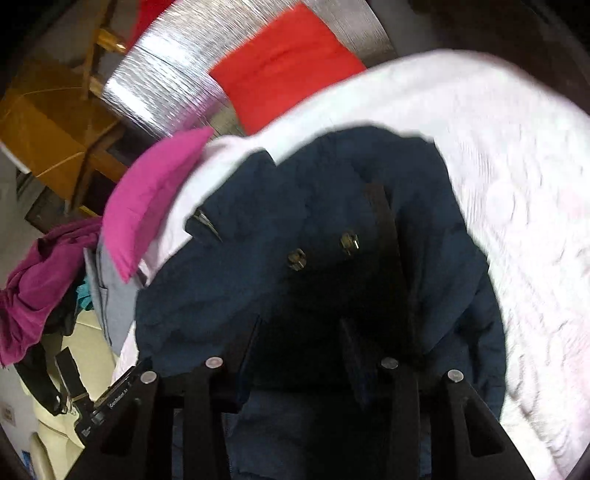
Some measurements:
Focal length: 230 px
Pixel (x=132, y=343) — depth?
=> 44.7 centimetres.
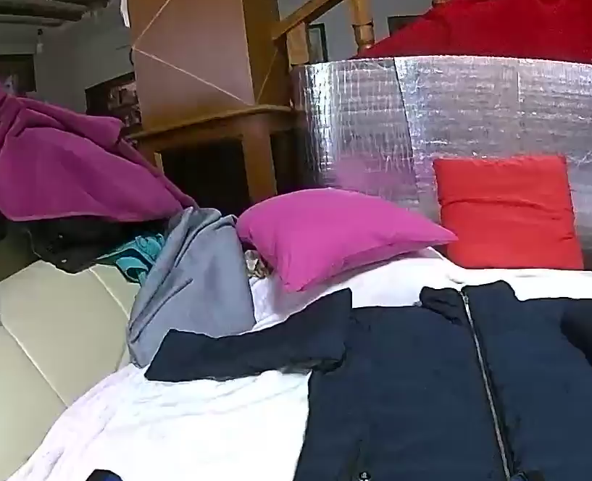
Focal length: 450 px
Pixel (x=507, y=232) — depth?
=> 107.8 centimetres.
